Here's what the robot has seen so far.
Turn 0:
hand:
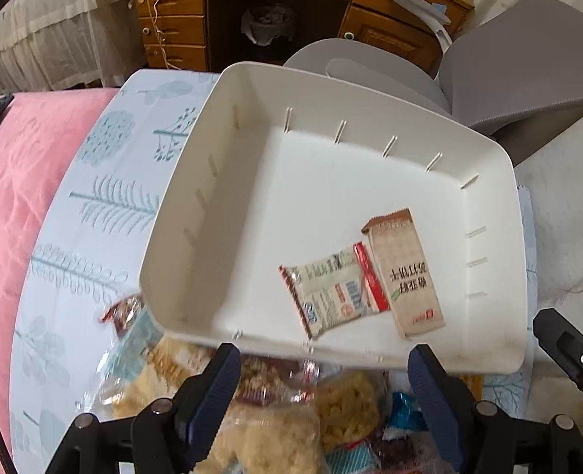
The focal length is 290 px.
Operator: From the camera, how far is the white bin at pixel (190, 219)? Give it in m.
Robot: Approximately 0.252 m.
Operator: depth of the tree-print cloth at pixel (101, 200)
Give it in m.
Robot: Approximately 0.283 m.
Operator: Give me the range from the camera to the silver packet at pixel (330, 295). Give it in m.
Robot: Approximately 0.265 m.
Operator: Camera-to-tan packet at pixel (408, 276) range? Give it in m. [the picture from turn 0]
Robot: Approximately 0.272 m.
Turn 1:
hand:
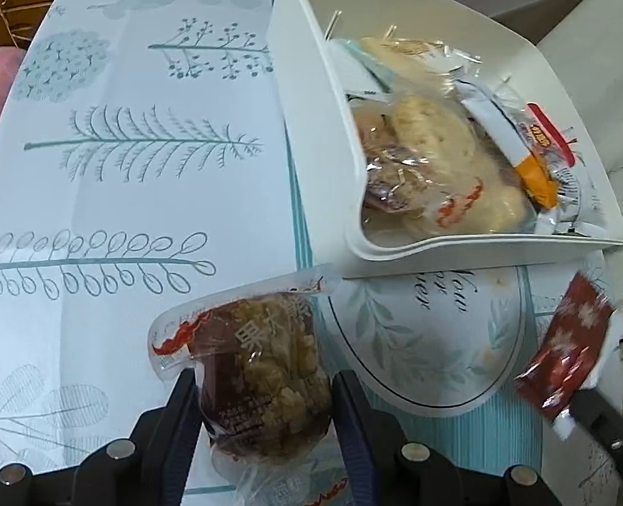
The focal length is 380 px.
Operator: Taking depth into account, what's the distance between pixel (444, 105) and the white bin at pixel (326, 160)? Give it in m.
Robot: Approximately 0.106 m.
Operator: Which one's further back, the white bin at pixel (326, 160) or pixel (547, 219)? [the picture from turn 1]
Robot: Pixel (547, 219).
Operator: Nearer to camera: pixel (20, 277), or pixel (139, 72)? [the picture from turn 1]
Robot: Pixel (20, 277).
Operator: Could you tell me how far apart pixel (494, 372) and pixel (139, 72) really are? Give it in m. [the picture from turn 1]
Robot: Approximately 0.357 m.
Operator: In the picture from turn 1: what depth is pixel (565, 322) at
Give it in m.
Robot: Approximately 0.175 m.
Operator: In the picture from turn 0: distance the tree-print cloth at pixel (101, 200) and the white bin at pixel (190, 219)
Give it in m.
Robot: Approximately 0.137 m.
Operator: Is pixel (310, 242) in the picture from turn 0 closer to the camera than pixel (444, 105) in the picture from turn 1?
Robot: No.
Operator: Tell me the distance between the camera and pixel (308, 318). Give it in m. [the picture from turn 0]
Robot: Approximately 0.255 m.
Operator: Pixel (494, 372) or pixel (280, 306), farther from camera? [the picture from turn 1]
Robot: Pixel (494, 372).
